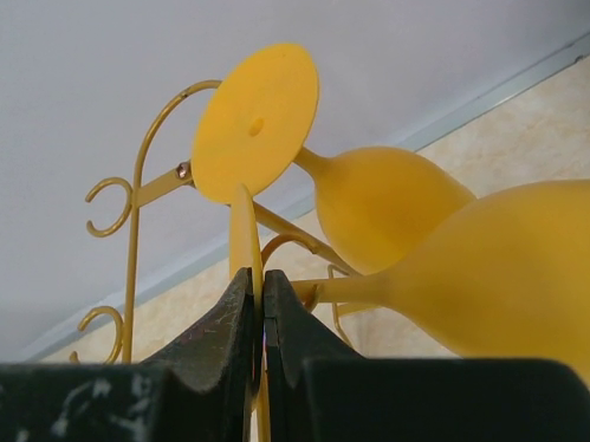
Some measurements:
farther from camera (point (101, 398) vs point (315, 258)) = point (315, 258)
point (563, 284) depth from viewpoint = 14.6 centimeters
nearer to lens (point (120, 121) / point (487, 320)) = point (487, 320)
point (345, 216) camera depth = 21.9 centimeters
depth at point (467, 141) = 52.2 centimeters
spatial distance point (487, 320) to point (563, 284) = 2.5 centimeters
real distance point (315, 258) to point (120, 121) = 27.6 centimeters
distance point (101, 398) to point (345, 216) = 19.1 centimeters
